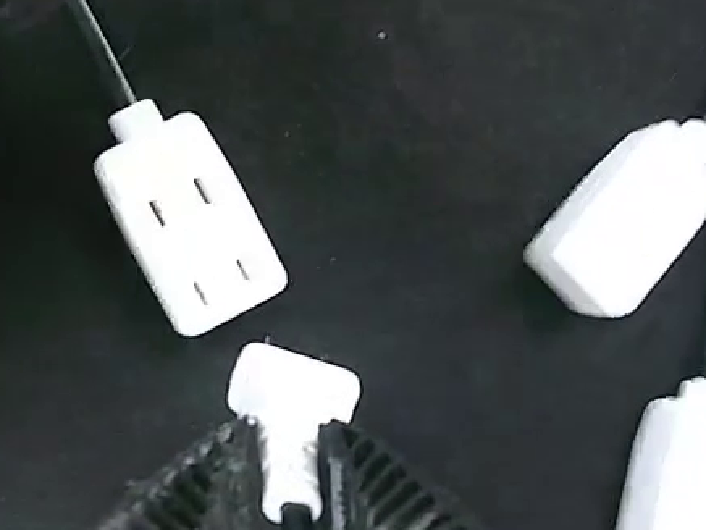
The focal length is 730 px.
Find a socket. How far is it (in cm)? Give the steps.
Position in the image: (189, 225)
Opposite edges: (128, 108), (238, 316)
Apparent size = √((238 − 128)² + (316 − 108)²) = 235 px
True size ≈ 5.4 cm
Distance from the camera = focal length × true size ÷ apparent size = 730 × 5.4 ÷ 235 = 16.8 cm
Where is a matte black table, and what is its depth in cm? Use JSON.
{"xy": [470, 65], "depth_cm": 20.0}
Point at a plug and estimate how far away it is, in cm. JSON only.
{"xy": [291, 398], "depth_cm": 14.0}
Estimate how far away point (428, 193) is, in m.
0.204
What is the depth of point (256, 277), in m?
0.181
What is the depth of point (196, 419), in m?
0.202
